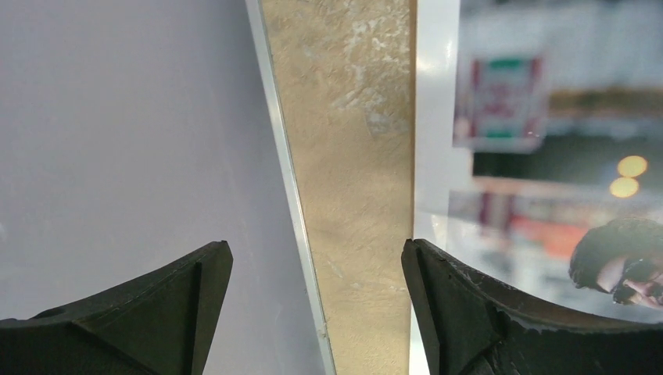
* **the spot at (485, 173) distance from viewpoint:** 15.3 centimeters
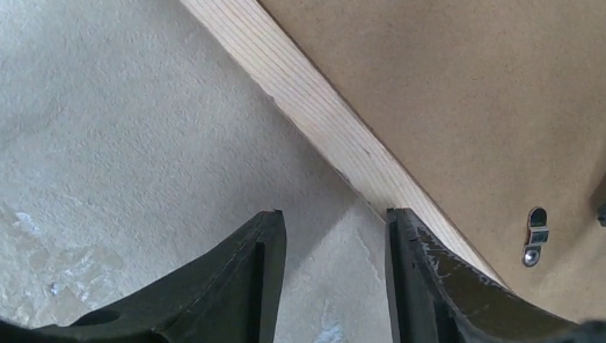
* **the spot at (534, 242) distance from viewpoint:** 17.7 centimeters
